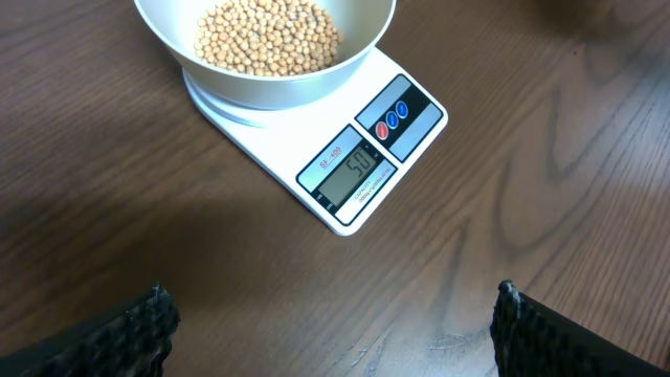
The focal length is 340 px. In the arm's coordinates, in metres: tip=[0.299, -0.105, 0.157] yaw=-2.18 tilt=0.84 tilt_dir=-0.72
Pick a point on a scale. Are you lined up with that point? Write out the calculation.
Scale: pixel (338, 146)
Spot straight below the gripper: (308, 316)
Offset right in the picture ~ 0.018 m
Offset up in the picture ~ 0.127 m
Picture right, in the arm's axes = (cos(yaw), sin(yaw)) = (cos(-2.18), sin(-2.18)) = (-0.572, -0.820)
Picture up, in the arm's axes = (-sin(yaw), cos(yaw)) = (0.820, -0.572)
Move = offset right * picture right + offset up * picture up = 0.018 * (-0.572, -0.820) + 0.127 * (0.820, -0.572) = (0.094, -0.087) m
Goal = tip + move = (0.299, -0.105) + (0.094, -0.087) = (0.393, -0.192) m
Distance to move = sqrt(0.094**2 + (-0.087)**2) = 0.128 m
Lined up (within 0.02 m)? 0.128 >= 0.02, so no
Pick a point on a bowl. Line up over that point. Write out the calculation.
Bowl: pixel (361, 16)
Spot straight below the gripper: (308, 316)
Offset right in the picture ~ 0.028 m
Offset up in the picture ~ 0.212 m
Picture right, in the arm's axes = (cos(yaw), sin(yaw)) = (cos(-2.18), sin(-2.18)) = (-0.572, -0.820)
Picture up, in the arm's axes = (-sin(yaw), cos(yaw)) = (0.820, -0.572)
Move = offset right * picture right + offset up * picture up = 0.028 * (-0.572, -0.820) + 0.212 * (0.820, -0.572) = (0.158, -0.144) m
Goal = tip + move = (0.299, -0.105) + (0.158, -0.144) = (0.457, -0.249) m
Distance to move = sqrt(0.158**2 + (-0.144)**2) = 0.214 m
Lined up to begin with (within 0.02 m)? 0.214 >= 0.02, so no
